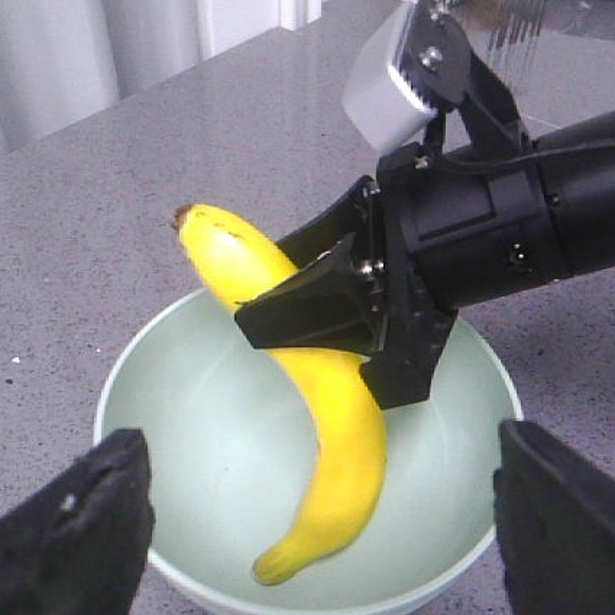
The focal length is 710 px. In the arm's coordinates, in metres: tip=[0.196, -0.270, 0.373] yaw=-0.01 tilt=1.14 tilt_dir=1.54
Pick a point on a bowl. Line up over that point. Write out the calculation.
Bowl: at (191, 437)
Where the gripper would land: below the image
Gap right in the image: about -0.050 m
Gap up in the image: about 0.157 m
Image right, in the arm's axes = (cos(yaw), sin(yaw)) = (cos(-0.01), sin(-0.01)) = (1.000, -0.010)
Image up, in the arm's axes = (-sin(yaw), cos(yaw)) = (0.010, 1.000)
Move = gap right * image right + gap up * image up = -0.050 * (1.000, -0.010) + 0.157 * (0.010, 1.000) = (-0.048, 0.158) m
Goal = tip + move = (0.196, -0.270) + (-0.048, 0.158) = (0.148, -0.112) m
Length of the move = sqrt((-0.048)^2 + 0.158^2) = 0.165 m
Lined up already (within 0.02 m)? 0.165 >= 0.02, so no
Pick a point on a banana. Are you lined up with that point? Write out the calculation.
Banana: at (345, 449)
Where the gripper would land: below the image
Gap right in the image: about 0.025 m
Gap up in the image: about 0.118 m
Image right, in the arm's axes = (cos(yaw), sin(yaw)) = (cos(-0.01), sin(-0.01)) = (1.000, -0.010)
Image up, in the arm's axes = (-sin(yaw), cos(yaw)) = (0.010, 1.000)
Move = gap right * image right + gap up * image up = 0.025 * (1.000, -0.010) + 0.118 * (0.010, 1.000) = (0.026, 0.118) m
Goal = tip + move = (0.196, -0.270) + (0.026, 0.118) = (0.222, -0.152) m
Length of the move = sqrt(0.026^2 + 0.118^2) = 0.121 m
Lined up (within 0.02 m)? 0.121 >= 0.02, so no
